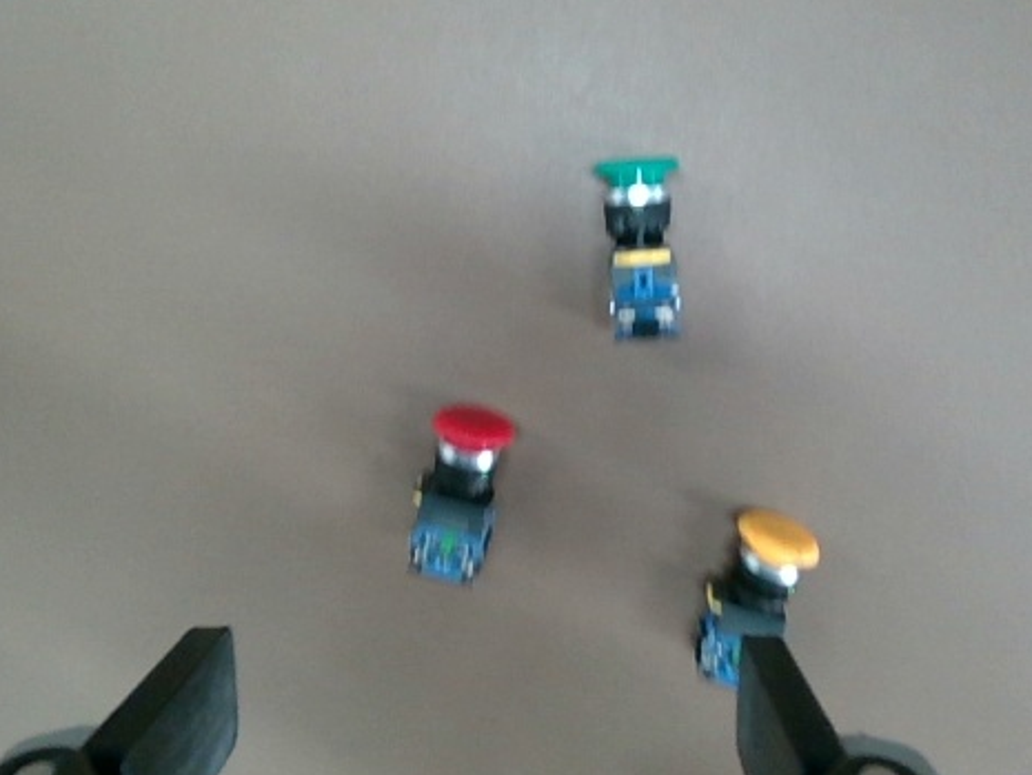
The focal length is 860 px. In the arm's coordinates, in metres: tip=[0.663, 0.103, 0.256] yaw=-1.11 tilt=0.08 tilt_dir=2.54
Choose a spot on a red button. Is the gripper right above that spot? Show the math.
Red button: at (464, 427)
Going straight down, the gripper lands at: (559, 387)
Offset right in the image ≈ -0.043 m
Offset up in the image ≈ -0.014 m
Image right, in the arm's axes = (cos(yaw), sin(yaw)) = (cos(-1.11), sin(-1.11)) = (0.445, -0.896)
Image up, in the arm's axes = (-sin(yaw), cos(yaw)) = (0.896, 0.445)
Move = offset right × image right + offset up × image up = -0.043 × (0.445, -0.896) + (-0.014) × (0.896, 0.445) = (-0.032, 0.032) m
New position = tip + move = (0.663, 0.103) + (-0.032, 0.032) = (0.631, 0.135) m
Length of the move = √((-0.032)² + 0.032²) = 0.045 m
Lined up (within 0.02 m)? 0.045 ≥ 0.02, so no
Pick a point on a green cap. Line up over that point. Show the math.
Green cap: at (618, 172)
Going straight down, the gripper lands at: (559, 387)
Offset right in the image ≈ 0.027 m
Offset up in the image ≈ 0.100 m
Image right, in the arm's axes = (cos(yaw), sin(yaw)) = (cos(-1.11), sin(-1.11)) = (0.445, -0.896)
Image up, in the arm's axes = (-sin(yaw), cos(yaw)) = (0.896, 0.445)
Move = offset right × image right + offset up × image up = 0.027 × (0.445, -0.896) + 0.100 × (0.896, 0.445) = (0.102, 0.020) m
New position = tip + move = (0.663, 0.103) + (0.102, 0.020) = (0.765, 0.123) m
Length of the move = √(0.102² + 0.020²) = 0.104 m
Lined up to begin with (within 0.02 m)? 0.104 ≥ 0.02, so no
